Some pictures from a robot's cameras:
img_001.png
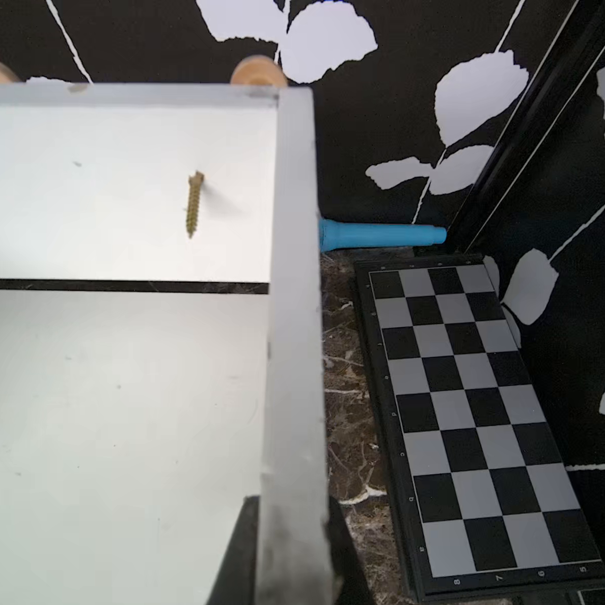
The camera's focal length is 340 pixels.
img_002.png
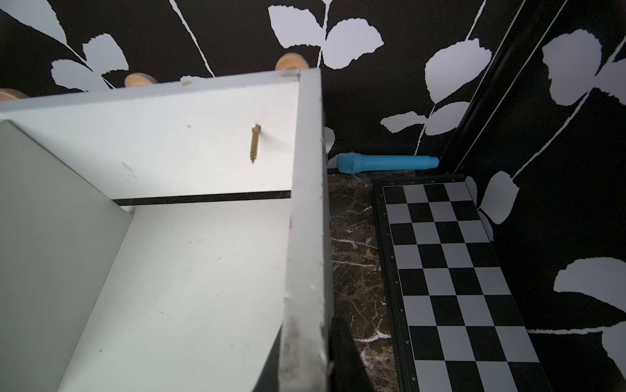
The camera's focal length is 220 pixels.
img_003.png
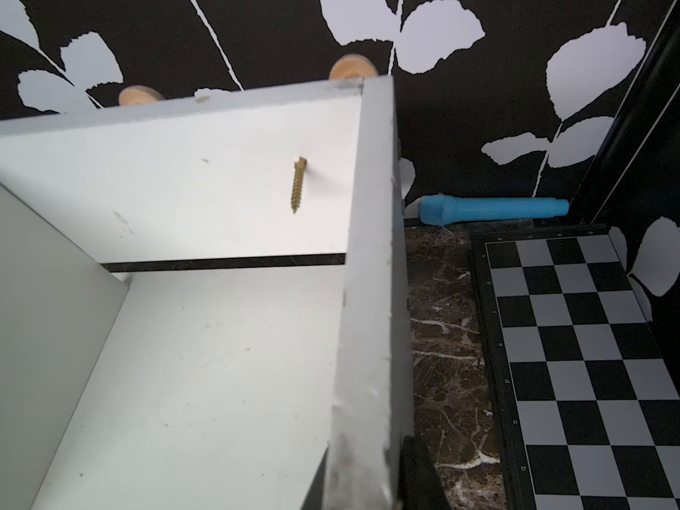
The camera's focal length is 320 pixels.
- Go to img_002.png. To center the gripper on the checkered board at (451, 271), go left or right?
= right
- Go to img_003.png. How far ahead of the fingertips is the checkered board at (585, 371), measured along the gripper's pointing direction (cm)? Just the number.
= 20.6
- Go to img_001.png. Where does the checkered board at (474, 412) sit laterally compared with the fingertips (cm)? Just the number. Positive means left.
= -20.0
